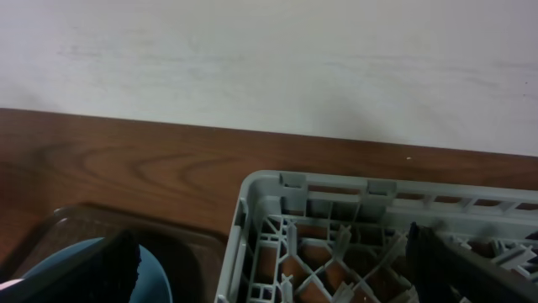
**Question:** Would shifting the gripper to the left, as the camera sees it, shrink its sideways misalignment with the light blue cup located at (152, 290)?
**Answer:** Yes.

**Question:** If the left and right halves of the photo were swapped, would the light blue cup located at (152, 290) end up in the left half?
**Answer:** No.

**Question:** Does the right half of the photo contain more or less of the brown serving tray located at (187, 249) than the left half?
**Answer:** Less.

